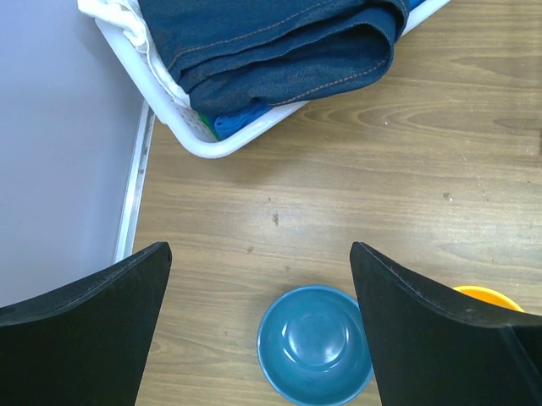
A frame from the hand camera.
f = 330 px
Which way the white plastic basket at pixel x=190, y=131 moves to reach the bowl at pixel x=480, y=291, left or right in the image: right.
For the bowl at pixel x=480, y=291 versus the white plastic basket at pixel x=190, y=131 in the camera frame, the vertical direction is down.
